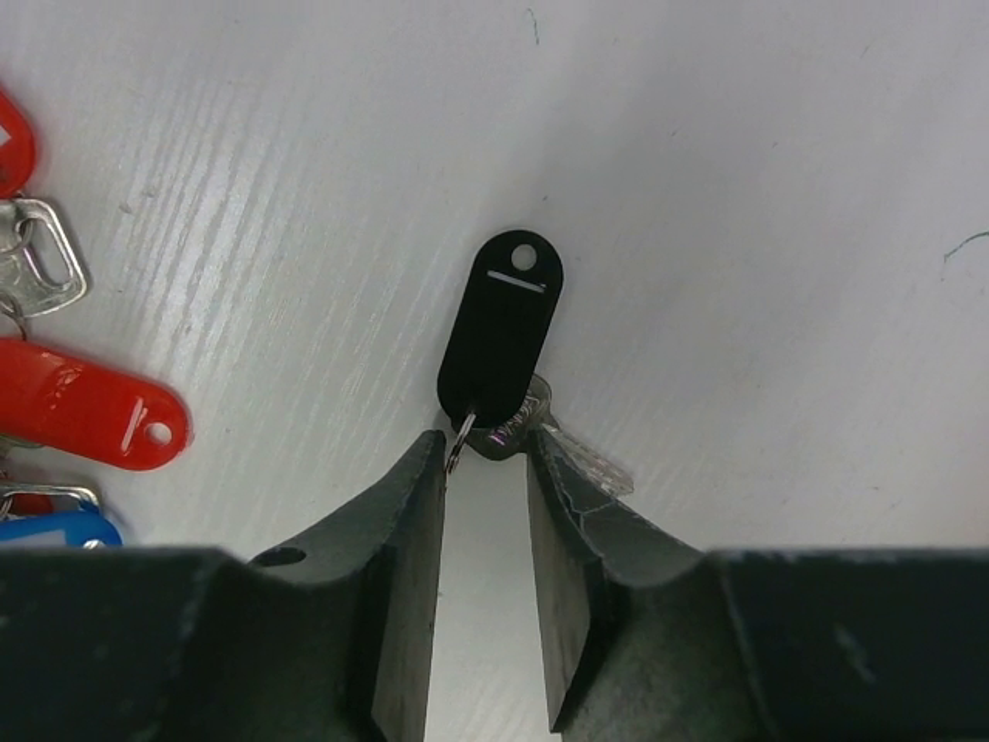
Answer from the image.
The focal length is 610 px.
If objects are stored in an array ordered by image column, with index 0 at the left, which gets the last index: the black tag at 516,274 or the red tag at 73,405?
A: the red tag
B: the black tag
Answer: B
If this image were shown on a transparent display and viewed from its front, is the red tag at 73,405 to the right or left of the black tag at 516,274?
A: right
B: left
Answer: B
